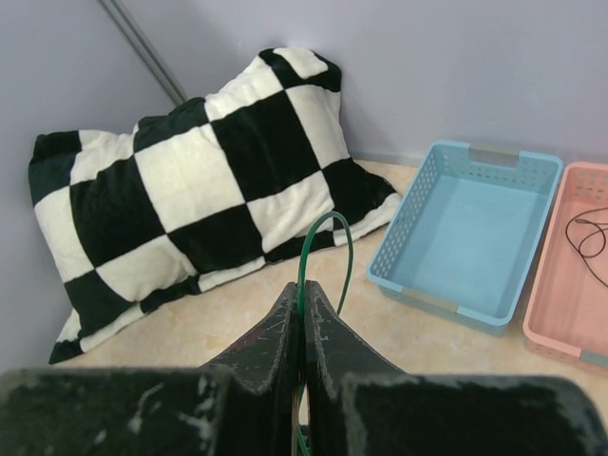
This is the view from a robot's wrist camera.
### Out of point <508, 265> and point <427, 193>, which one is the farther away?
Point <427, 193>.

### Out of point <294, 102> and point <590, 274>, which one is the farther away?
Point <294, 102>.

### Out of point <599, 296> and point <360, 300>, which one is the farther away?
Point <360, 300>.

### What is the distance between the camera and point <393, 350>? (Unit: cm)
62.4cm.

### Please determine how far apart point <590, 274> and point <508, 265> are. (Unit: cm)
11.0cm.

